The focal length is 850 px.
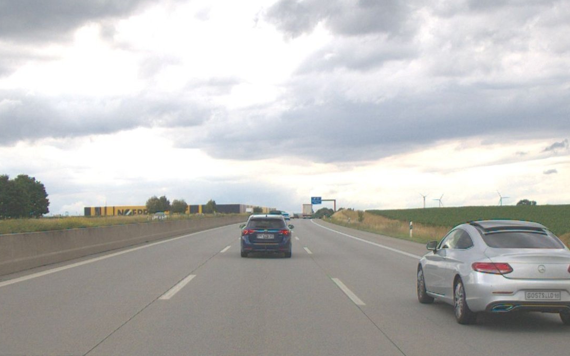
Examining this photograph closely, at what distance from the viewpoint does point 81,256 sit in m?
28.5

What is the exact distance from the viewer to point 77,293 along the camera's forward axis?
15711mm

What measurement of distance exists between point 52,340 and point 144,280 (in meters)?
8.94

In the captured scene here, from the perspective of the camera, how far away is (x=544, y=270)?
10.0 m

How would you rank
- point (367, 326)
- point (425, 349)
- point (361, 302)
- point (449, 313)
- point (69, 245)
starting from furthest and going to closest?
point (69, 245) → point (361, 302) → point (449, 313) → point (367, 326) → point (425, 349)

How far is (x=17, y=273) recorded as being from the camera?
68.1ft

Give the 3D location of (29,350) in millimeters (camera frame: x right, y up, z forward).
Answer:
(-2800, -1803, 9307)

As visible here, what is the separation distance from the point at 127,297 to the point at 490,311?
6941mm

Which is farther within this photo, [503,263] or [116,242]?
[116,242]

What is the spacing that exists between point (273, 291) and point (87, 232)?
14.7m

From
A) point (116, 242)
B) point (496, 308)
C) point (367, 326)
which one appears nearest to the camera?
point (496, 308)

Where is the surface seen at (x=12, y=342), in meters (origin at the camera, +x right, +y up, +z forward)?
(-3.21, -1.84, 9.97)

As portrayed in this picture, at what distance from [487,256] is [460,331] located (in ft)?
3.34

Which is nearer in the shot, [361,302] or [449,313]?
[449,313]

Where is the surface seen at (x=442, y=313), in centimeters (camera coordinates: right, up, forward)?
(245, -201, 1320)

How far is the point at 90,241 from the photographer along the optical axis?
30246 mm

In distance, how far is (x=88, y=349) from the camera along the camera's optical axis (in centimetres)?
953

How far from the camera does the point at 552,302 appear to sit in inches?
390

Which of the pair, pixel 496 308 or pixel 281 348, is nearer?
pixel 281 348

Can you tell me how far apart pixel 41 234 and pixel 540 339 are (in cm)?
1686

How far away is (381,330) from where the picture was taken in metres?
11.2

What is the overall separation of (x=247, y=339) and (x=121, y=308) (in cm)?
384

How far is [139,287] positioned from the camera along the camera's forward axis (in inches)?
678
